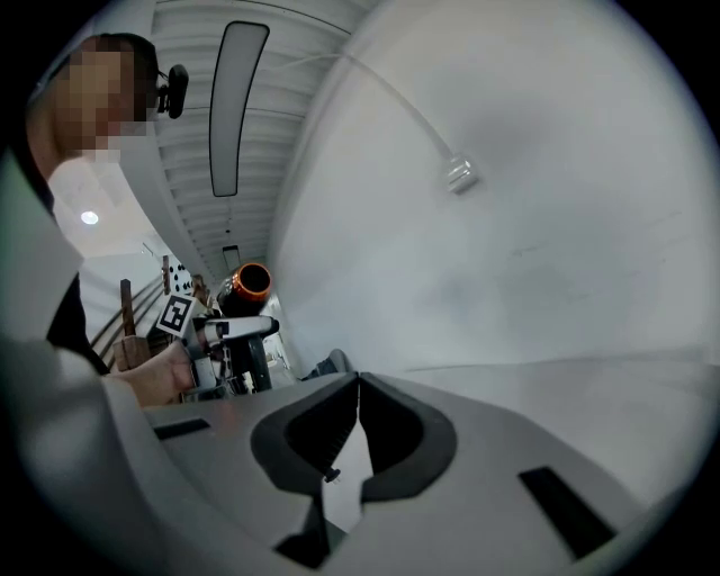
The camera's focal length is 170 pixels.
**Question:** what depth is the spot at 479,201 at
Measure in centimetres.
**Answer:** 37 centimetres.

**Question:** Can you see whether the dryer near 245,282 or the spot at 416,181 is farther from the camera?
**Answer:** The spot at 416,181.

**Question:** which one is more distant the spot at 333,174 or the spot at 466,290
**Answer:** The spot at 333,174.

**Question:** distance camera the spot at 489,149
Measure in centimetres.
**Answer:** 30 centimetres.

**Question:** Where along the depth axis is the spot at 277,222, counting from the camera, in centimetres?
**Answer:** 186 centimetres.

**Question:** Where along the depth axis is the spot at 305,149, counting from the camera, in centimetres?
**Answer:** 101 centimetres.

